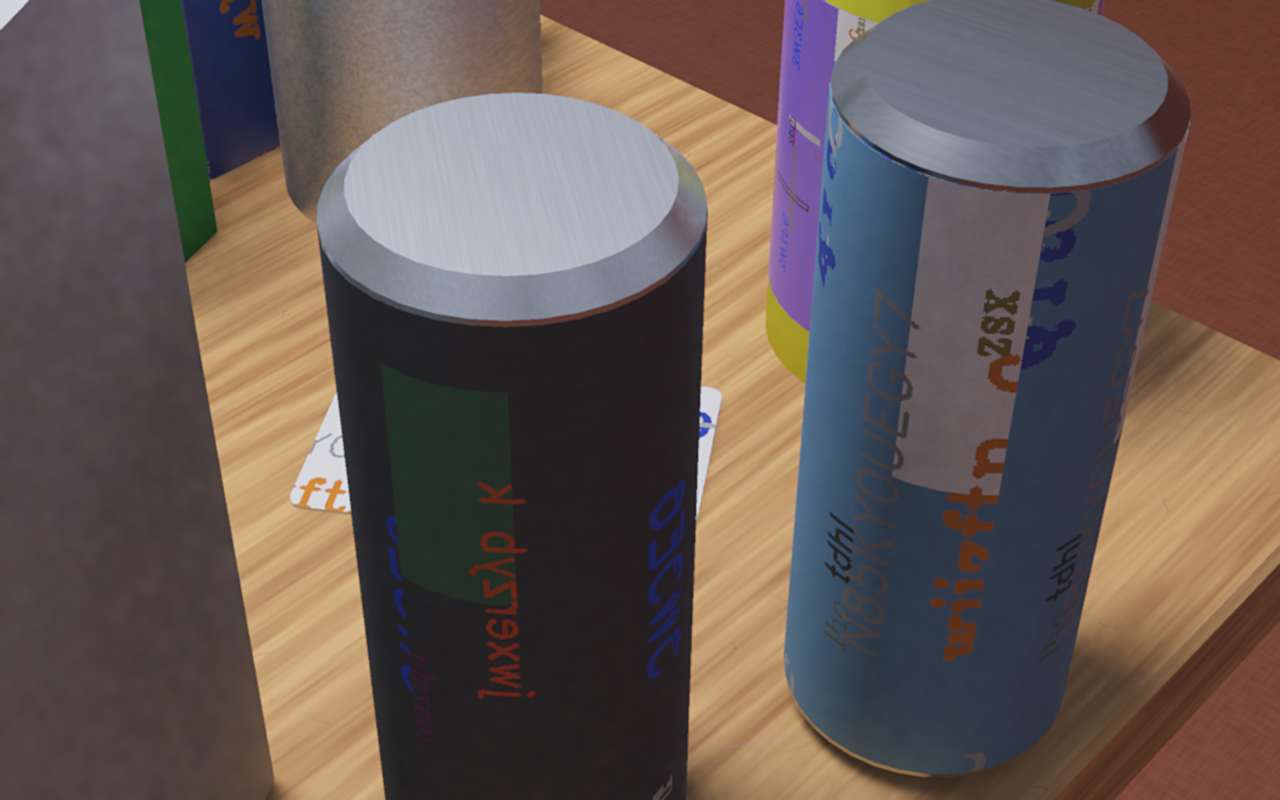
* **depth reading for the spot at pixel (x=488, y=741):** 29.2 cm
* **viewer distance to the can @ (x=970, y=369):** 28.6 cm
* **camera range to the spot at pixel (x=1063, y=259):** 27.4 cm
